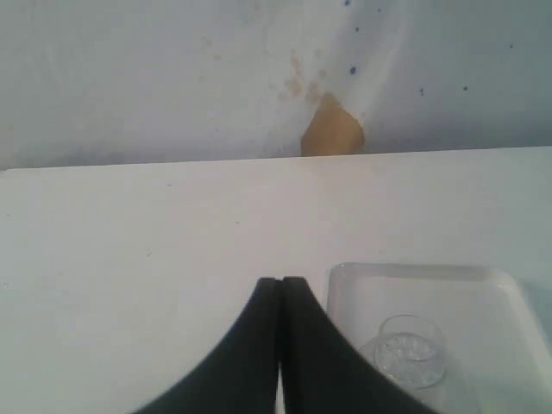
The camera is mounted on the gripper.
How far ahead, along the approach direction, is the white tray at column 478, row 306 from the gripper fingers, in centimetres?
I'd say 21.7cm.
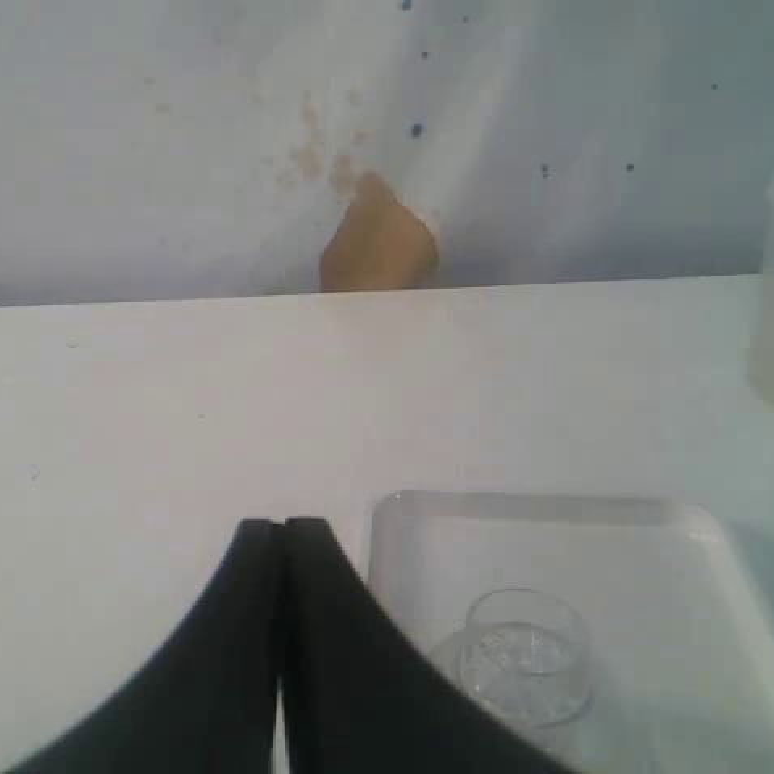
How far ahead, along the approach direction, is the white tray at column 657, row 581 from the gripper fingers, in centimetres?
I'd say 21.0cm.
